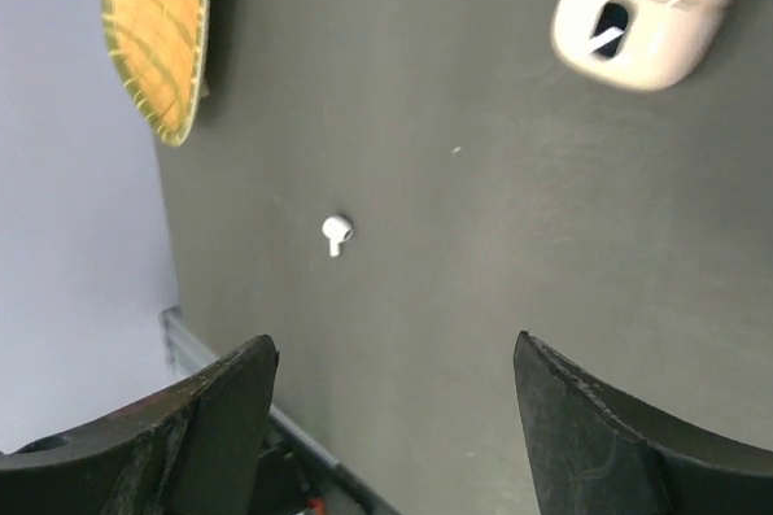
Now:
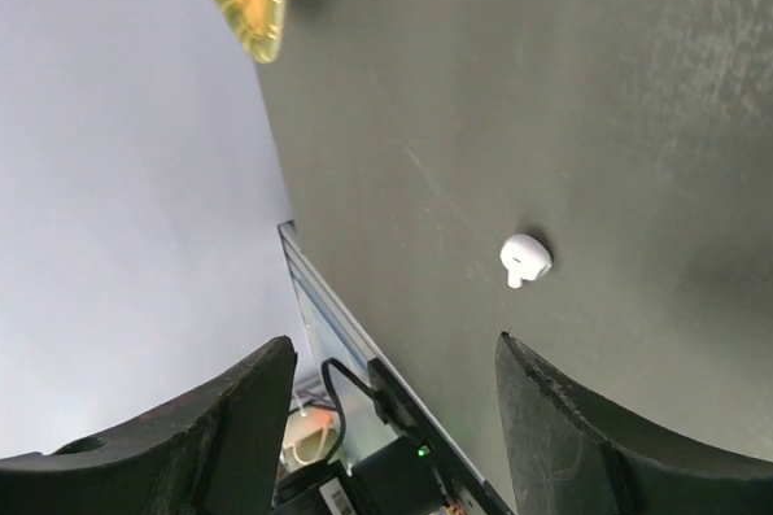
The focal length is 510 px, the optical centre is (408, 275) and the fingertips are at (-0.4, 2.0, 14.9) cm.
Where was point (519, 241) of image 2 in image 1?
[333, 219]
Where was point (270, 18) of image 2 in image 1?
[186, 113]
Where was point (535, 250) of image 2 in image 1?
[342, 222]
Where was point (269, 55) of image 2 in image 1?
[181, 137]
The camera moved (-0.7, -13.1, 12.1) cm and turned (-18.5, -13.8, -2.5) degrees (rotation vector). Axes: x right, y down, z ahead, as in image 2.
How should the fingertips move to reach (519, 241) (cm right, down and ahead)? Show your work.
In image 1: (333, 219)
Lens distortion: small
Without the rotation = (333, 219) rotated by (18.5, 13.8, 2.5) degrees = (463, 39)
Parallax in y = 39 - 241 = -202 px
Pixels from centre = 39 - 275 = -236 px
Depth = (focal length * move down - pixels from centre * move ahead) / parallax = (510 * (-13.1) - (-236) * 12.1) / (-202) = (-6681 - (-2855.6)) / (-202) = -3825.4 / (-202) = 18.9 cm
Right of the camera = (x - centre x) * depth / focal length = (519 - 408) * 18.9 / 510 = 4.1 cm
Down from the camera = (y - centre y) * depth / focal length = (241 - 275) * 18.9 / 510 = -1.3 cm
Offset = (right, down, depth) - fingertips = (4.1, -1.3, 18.9) - (-0.4, 2.0, 14.9) = (4.5, -3.3, 4.0) cm
Between the fingers? no
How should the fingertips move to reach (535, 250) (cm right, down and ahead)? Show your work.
In image 1: (342, 222)
Lens distortion: small
Without the rotation = (342, 222) rotated by (18.5, 13.8, 2.5) degrees = (473, 42)
Parallax in y = 42 - 250 = -208 px
Pixels from centre = 42 - 275 = -233 px
Depth = (focal length * move down - pixels from centre * move ahead) / parallax = (510 * (-13.1) - (-233) * 12.1) / (-208) = (-6681 - (-2819.3)) / (-208) = -3861.7 / (-208) = 18.6 cm
Right of the camera = (x - centre x) * depth / focal length = (535 - 408) * 18.6 / 510 = 4.6 cm
Down from the camera = (y - centre y) * depth / focal length = (250 - 275) * 18.6 / 510 = -0.9 cm
Offset = (right, down, depth) - fingertips = (4.6, -0.9, 18.6) - (-0.4, 2.0, 14.9) = (5.0, -2.9, 3.7) cm
Between the fingers? no
